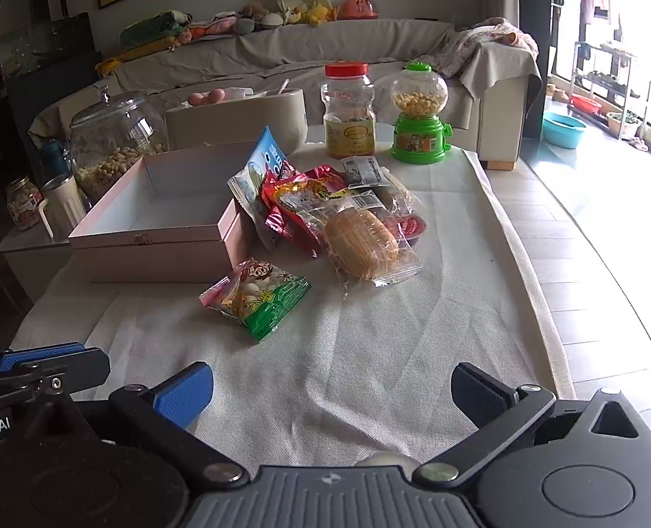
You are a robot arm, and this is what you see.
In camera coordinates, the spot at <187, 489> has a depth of 1.9in.
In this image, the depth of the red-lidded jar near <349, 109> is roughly 20.1in.
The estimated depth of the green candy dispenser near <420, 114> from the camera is 19.2in.
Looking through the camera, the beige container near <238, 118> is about 20.7in away.
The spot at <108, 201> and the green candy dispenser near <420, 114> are 17.4in apart.
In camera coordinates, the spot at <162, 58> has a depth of 74.9in.
